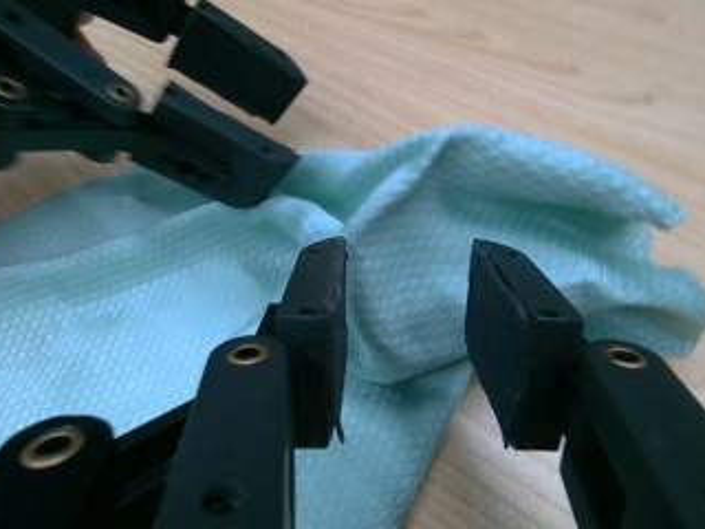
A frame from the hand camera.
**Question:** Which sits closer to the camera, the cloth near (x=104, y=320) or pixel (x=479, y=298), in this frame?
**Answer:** pixel (x=479, y=298)

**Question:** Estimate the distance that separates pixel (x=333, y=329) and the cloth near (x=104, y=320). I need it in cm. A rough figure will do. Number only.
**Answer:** 11

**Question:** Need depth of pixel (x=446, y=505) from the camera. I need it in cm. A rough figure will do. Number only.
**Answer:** 11

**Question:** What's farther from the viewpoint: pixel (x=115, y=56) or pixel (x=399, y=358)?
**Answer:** pixel (x=115, y=56)

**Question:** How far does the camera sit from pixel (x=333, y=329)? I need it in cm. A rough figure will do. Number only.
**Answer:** 7

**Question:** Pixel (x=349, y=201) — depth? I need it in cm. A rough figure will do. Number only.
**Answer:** 13

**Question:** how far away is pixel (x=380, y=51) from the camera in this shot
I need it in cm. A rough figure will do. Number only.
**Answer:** 23

